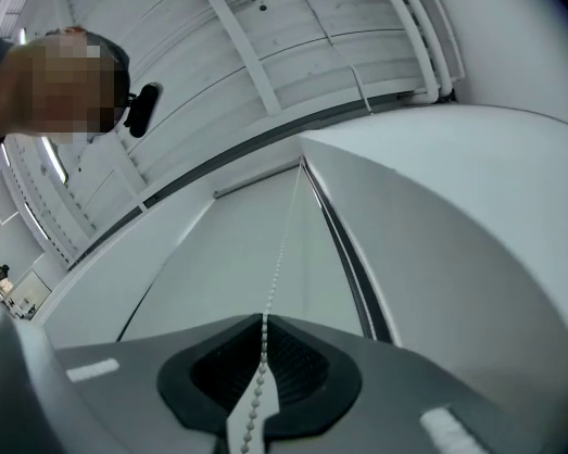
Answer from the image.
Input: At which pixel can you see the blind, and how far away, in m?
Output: (241,255), 0.49 m
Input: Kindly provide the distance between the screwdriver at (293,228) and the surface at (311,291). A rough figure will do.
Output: not in frame
